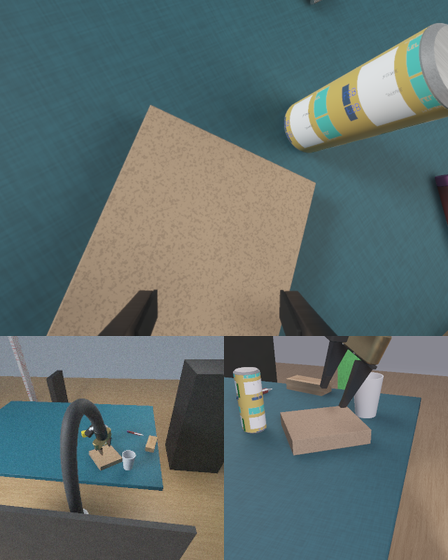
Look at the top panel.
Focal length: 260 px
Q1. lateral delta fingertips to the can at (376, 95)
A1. 99 mm right

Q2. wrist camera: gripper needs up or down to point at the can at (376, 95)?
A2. Up

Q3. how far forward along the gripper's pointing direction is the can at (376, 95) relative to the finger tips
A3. 41 mm

